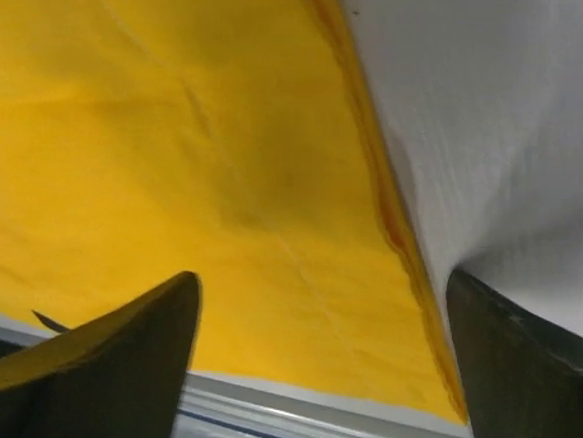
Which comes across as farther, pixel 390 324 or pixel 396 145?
pixel 390 324

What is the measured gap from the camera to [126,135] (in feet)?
0.478

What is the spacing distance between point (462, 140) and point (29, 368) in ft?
0.292

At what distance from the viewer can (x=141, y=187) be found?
0.166 metres

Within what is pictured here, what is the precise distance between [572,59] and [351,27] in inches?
1.54

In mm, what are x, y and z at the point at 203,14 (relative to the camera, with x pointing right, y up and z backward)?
(-18, 41, -101)

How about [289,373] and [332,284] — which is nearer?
[332,284]

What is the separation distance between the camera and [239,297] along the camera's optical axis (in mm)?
207

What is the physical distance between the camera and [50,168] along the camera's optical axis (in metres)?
0.181

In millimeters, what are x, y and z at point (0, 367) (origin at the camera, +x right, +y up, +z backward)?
(-47, -24, -85)

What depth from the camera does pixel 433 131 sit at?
103mm

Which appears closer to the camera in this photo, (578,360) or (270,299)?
(578,360)

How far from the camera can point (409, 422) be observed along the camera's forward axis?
263mm

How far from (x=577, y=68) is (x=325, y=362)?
0.178m

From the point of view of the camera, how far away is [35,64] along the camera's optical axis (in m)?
0.136

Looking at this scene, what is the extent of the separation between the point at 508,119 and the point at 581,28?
0.071ft

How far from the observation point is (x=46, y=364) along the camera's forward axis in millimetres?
83

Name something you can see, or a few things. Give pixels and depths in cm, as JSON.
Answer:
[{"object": "placemat", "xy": [119, 93], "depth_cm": 13.2}]
